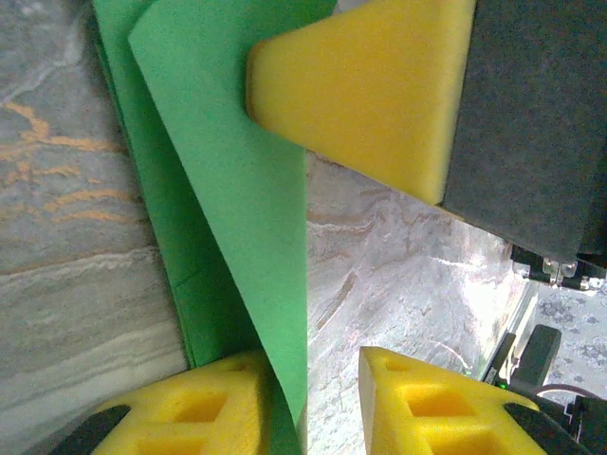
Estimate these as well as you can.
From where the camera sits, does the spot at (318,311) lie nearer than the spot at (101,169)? No
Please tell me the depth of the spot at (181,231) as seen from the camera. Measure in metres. 0.072m
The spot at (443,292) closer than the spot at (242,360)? No
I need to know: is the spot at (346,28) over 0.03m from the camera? Yes
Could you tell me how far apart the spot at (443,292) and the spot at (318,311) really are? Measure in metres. 0.123m
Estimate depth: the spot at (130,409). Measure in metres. 0.063m
